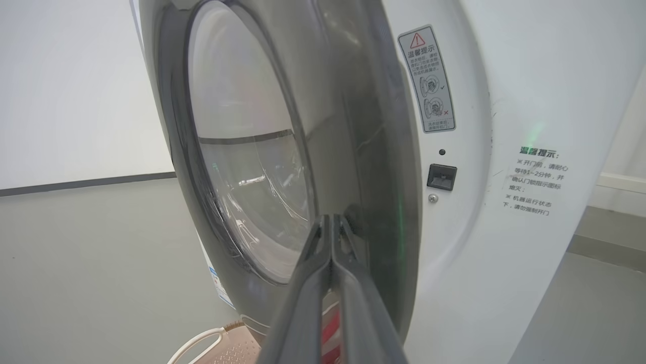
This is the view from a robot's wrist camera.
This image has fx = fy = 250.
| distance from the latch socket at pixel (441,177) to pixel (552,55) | 3.5 in |
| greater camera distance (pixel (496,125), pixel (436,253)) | pixel (436,253) |
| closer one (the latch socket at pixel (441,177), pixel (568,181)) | pixel (568,181) |
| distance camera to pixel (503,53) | 5.1 in |
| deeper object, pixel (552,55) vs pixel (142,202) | pixel (142,202) |
